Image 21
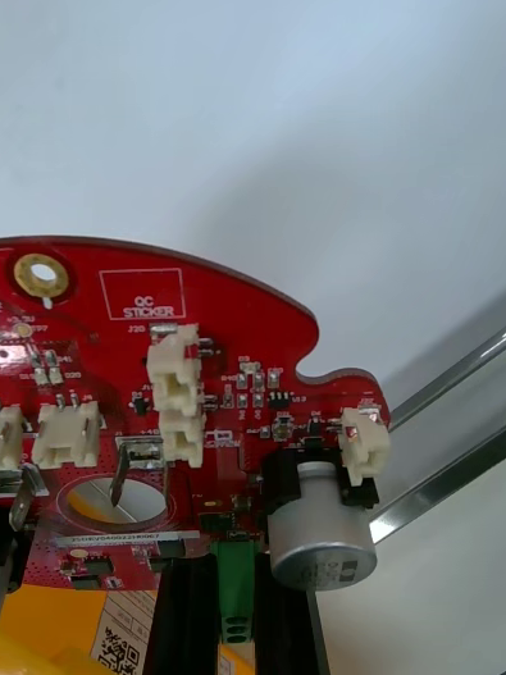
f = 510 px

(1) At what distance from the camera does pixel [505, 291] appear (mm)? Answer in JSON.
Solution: {"value_mm": 173}
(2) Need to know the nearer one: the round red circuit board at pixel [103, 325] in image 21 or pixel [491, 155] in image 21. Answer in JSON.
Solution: {"value": "round red circuit board at pixel [103, 325] in image 21"}
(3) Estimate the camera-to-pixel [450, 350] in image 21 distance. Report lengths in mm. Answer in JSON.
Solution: {"value_mm": 180}
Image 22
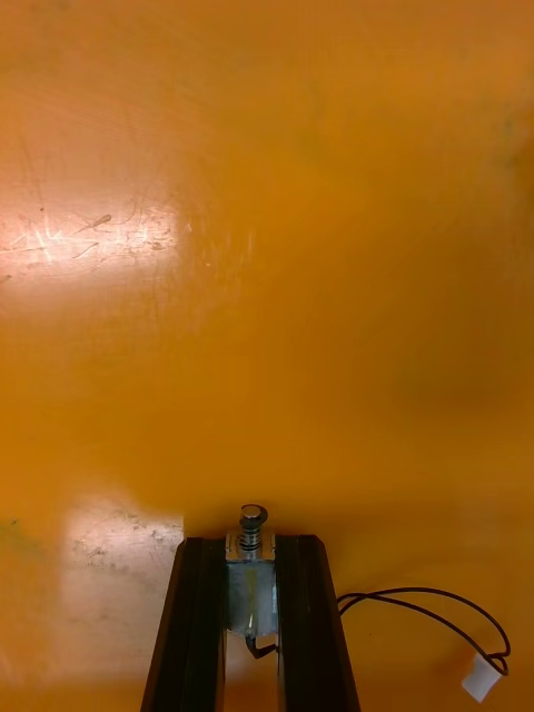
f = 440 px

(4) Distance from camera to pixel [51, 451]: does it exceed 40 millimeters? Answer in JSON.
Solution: {"value": true}
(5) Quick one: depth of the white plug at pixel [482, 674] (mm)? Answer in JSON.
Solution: {"value_mm": 105}
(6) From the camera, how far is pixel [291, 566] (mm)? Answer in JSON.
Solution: {"value_mm": 88}
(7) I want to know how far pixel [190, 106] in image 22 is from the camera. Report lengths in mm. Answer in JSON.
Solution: {"value_mm": 79}
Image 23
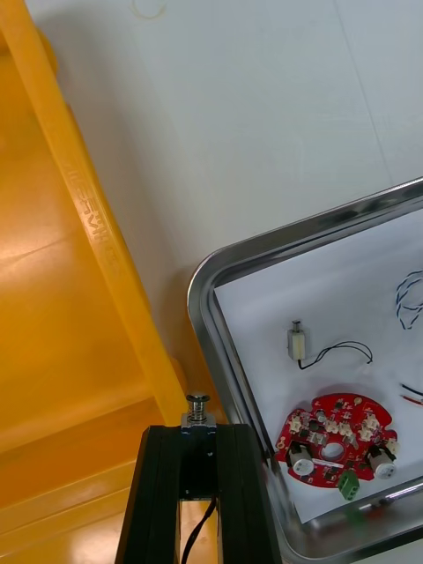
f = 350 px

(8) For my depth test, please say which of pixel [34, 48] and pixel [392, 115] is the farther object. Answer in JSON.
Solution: {"value": "pixel [392, 115]"}
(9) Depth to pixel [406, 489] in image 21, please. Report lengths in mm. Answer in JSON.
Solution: {"value_mm": 165}
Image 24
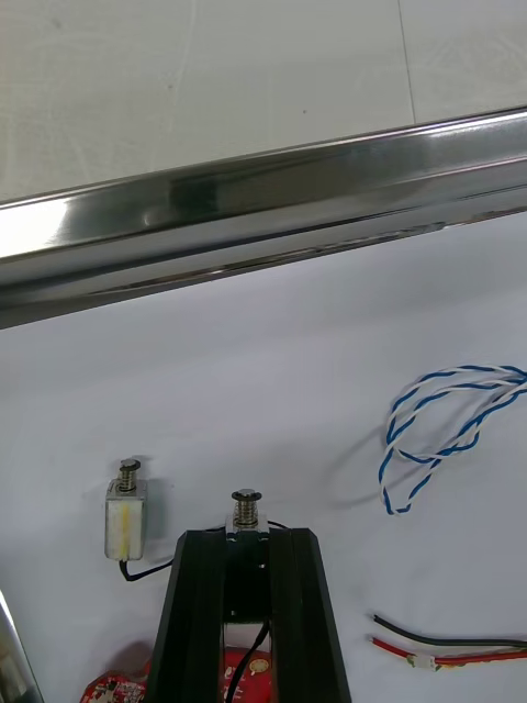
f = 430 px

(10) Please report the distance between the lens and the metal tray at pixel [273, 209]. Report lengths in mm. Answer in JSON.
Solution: {"value_mm": 94}
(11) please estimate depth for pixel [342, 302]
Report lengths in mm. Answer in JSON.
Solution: {"value_mm": 129}
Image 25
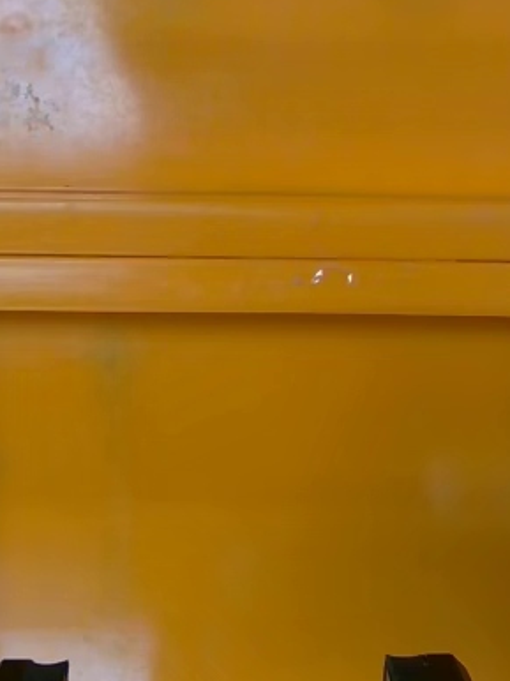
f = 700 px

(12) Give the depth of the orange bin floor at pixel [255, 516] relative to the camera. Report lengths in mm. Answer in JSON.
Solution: {"value_mm": 271}
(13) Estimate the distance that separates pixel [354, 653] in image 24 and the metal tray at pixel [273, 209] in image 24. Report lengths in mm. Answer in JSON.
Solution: {"value_mm": 158}
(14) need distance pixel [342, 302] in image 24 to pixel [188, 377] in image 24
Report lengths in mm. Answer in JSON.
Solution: {"value_mm": 51}
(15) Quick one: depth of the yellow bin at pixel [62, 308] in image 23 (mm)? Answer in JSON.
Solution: {"value_mm": 257}
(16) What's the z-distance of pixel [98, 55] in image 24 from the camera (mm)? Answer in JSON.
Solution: {"value_mm": 110}
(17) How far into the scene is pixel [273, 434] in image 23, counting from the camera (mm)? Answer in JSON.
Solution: {"value_mm": 273}
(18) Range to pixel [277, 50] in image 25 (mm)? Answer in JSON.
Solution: {"value_mm": 243}
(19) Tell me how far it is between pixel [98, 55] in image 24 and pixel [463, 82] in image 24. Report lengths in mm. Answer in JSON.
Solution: {"value_mm": 102}
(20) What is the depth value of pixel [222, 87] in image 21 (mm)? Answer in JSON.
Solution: {"value_mm": 147}
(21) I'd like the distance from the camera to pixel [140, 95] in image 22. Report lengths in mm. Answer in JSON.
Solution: {"value_mm": 79}
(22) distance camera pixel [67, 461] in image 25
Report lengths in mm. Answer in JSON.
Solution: {"value_mm": 265}
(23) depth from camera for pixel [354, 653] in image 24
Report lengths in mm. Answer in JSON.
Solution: {"value_mm": 155}
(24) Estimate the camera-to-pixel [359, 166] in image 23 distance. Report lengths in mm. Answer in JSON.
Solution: {"value_mm": 254}
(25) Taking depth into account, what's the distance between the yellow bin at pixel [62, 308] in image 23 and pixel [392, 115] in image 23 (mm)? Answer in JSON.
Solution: {"value_mm": 282}
